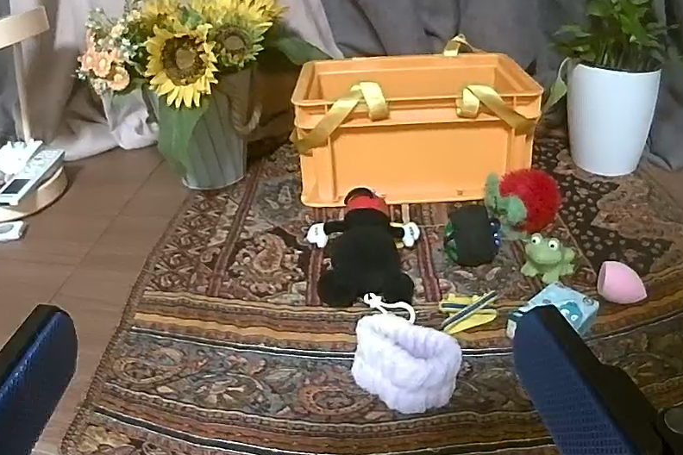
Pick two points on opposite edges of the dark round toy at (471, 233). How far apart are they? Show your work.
True span ≈ 6.5 cm
Opposite edges: (471, 204), (471, 269)
Apparent span = 269 − 204 = 65 px
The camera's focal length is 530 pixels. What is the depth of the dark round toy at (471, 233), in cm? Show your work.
Depth = focal length × true span ÷ apparent span = 530 × 6.5 ÷ 65 = 53.0 cm
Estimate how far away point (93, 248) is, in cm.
62.2
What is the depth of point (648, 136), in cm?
63.3
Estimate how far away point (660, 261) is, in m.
0.469
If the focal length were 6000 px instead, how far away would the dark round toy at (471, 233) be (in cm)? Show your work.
Depth = focal length × true span ÷ apparent span = 6000 × 6.5 ÷ 65 = 600.0 cm
